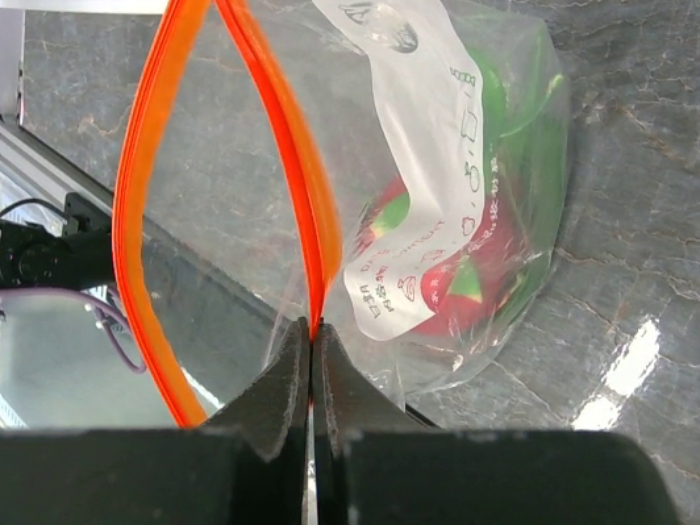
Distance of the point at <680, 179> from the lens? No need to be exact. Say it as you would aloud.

Twenty-nine centimetres

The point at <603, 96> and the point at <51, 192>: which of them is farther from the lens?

The point at <51, 192>

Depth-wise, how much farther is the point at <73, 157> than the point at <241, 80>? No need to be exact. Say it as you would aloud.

Sixteen centimetres

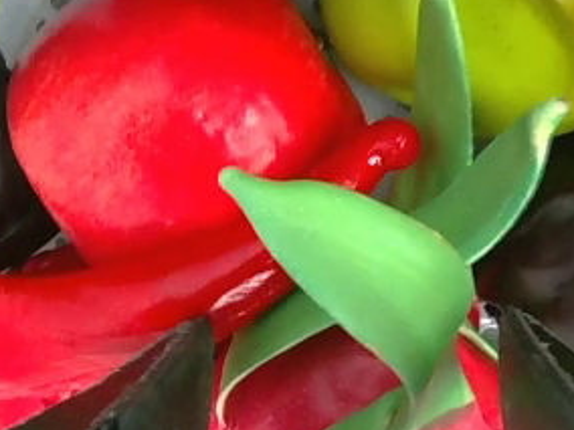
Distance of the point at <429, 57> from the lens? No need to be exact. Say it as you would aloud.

Fourteen centimetres

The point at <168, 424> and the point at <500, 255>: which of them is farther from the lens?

The point at <500, 255>

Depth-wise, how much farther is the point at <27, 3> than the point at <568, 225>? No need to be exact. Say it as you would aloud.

Six centimetres

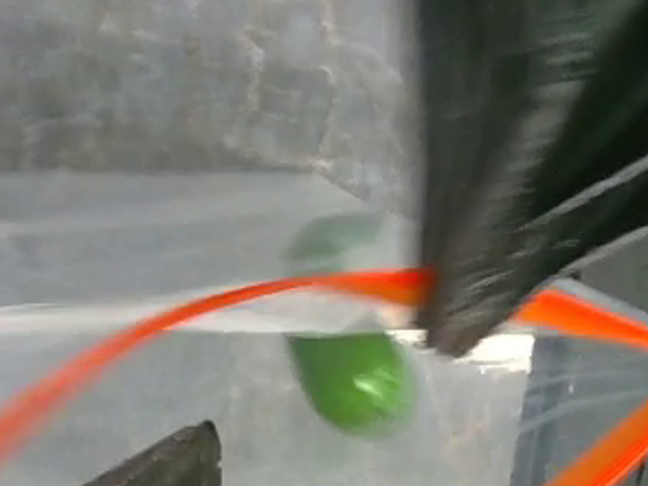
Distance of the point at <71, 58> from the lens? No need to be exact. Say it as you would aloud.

Forty-two centimetres

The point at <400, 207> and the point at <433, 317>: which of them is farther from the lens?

The point at <400, 207>

